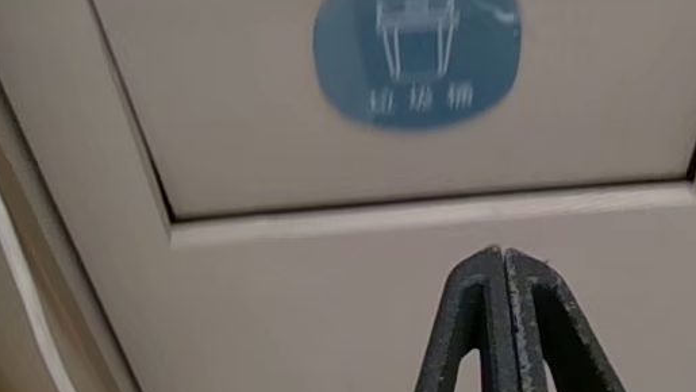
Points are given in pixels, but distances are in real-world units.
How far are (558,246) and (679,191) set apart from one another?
0.08 metres

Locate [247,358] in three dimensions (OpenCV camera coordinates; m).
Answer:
(-0.064, 0.106, 0.575)

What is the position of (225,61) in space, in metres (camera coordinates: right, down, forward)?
(-0.057, -0.063, 0.438)

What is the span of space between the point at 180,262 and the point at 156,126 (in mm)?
88

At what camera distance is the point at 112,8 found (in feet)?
1.35

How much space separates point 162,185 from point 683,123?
0.938 ft

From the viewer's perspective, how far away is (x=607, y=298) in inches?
21.66

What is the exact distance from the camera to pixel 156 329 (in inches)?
21.74

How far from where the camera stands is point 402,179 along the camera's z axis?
19.73 inches

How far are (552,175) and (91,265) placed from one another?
267 millimetres

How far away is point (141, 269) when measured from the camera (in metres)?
0.52

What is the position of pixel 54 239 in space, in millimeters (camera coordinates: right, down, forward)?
(-153, 24, 479)

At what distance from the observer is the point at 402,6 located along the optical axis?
0.42 meters

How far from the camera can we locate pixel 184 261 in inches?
20.21

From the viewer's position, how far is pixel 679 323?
1.865 ft

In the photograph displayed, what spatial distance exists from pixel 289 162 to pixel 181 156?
0.06 meters

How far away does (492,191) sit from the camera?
1.682ft

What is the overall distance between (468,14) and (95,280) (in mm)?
260
